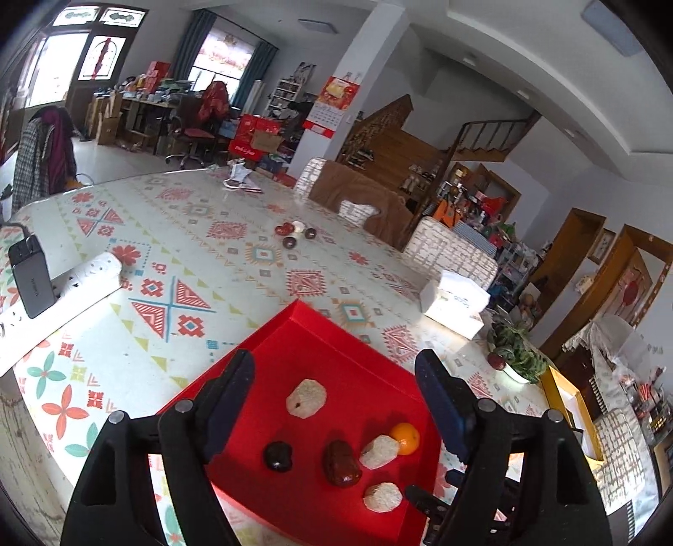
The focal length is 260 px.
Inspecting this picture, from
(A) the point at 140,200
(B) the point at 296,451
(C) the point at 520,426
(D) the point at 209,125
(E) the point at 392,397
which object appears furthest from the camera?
(D) the point at 209,125

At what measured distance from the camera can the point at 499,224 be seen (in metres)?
2.637

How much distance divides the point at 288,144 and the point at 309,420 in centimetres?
290.6

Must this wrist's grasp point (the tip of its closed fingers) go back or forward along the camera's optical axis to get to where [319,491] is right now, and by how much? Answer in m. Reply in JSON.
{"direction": "forward", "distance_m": 0.040}

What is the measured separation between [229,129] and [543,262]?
4.983m

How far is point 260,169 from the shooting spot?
237.5 centimetres

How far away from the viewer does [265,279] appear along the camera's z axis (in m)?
0.387

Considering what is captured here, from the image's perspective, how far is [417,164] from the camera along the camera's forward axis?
12.135ft

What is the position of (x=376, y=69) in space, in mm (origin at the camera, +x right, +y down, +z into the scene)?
(434, -2273, 2027)

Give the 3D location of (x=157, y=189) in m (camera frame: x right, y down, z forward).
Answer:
(-0.404, -0.212, 0.455)

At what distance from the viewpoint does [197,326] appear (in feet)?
0.856

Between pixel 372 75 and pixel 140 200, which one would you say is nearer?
pixel 140 200

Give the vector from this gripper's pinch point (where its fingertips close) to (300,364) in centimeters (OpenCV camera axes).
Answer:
(-4.0, 5.9, 15.4)

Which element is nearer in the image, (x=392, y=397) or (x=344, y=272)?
(x=392, y=397)

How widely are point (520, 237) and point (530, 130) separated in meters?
2.076

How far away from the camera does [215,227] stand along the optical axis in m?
0.439

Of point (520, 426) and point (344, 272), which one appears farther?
point (344, 272)

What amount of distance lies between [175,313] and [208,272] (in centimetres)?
9.6

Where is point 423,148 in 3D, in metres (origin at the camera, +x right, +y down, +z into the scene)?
(1.548, -2.382, 3.924)

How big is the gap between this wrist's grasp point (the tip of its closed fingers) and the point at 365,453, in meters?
0.156

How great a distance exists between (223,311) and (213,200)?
0.349m

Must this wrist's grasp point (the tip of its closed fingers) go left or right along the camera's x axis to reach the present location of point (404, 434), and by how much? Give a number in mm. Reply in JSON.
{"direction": "right", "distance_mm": 71}

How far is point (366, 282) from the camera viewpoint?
52.7cm

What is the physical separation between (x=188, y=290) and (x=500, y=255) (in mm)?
4374

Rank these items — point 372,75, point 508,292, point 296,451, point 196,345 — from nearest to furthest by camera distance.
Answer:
1. point 296,451
2. point 196,345
3. point 372,75
4. point 508,292

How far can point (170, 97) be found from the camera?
2.144m

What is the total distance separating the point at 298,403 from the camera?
0.221 m
